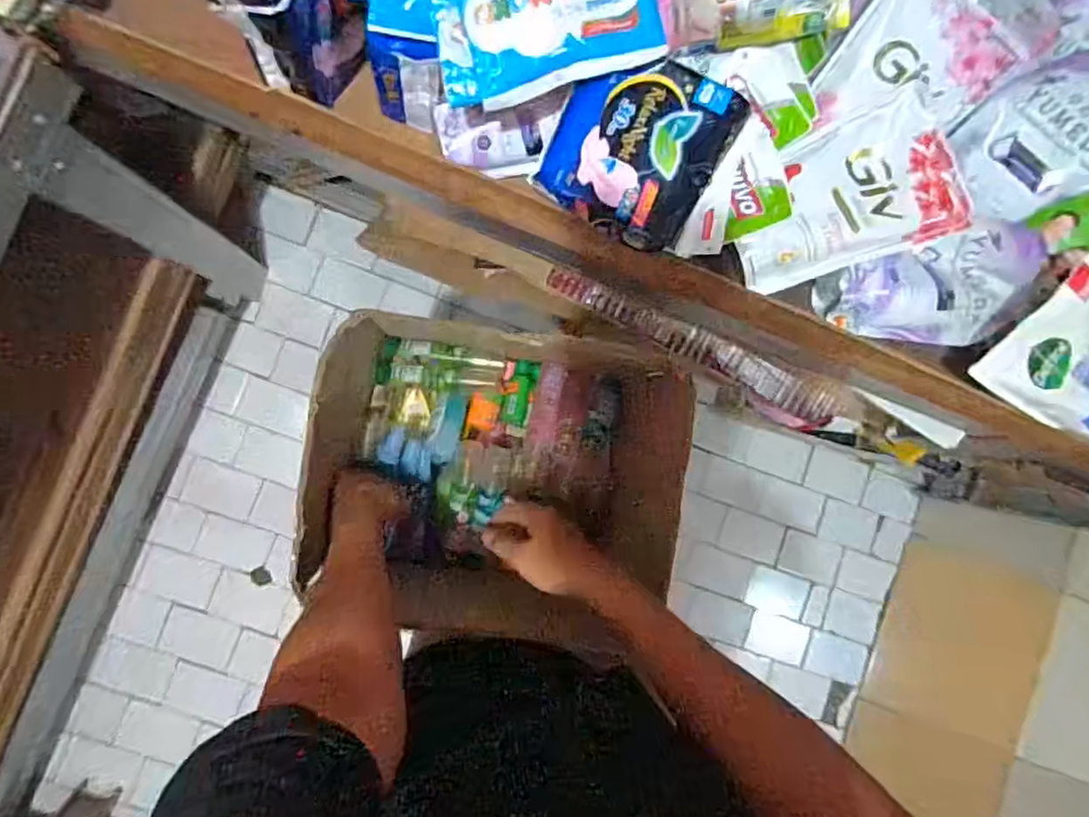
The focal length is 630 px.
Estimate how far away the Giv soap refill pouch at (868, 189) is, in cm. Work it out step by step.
Opposite edges: (736, 244), (955, 158)
Physical span ≈ 20.8 cm
Span in the image = √((955 − 736)² + (244 − 158)²) = 235 px
Distance = focal length × physical span ÷ span in the image = 630 × 20.8 ÷ 235 = 55.8 cm
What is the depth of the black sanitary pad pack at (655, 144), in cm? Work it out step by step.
Opposite edges: (683, 65), (591, 224)
Physical span ≈ 14.3 cm
Span in the image = √((683 − 591)² + (224 − 65)²) = 184 px
Distance = focal length × physical span ÷ span in the image = 630 × 14.3 ÷ 184 = 49.0 cm
